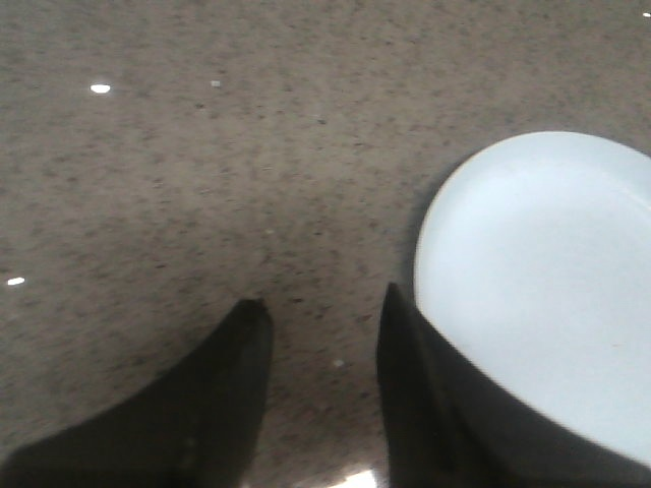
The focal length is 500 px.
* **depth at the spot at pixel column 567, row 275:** 25.8cm
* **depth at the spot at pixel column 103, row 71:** 25.8cm
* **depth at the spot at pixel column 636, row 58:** 31.9cm
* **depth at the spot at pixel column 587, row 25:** 32.2cm
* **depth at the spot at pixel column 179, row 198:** 24.1cm
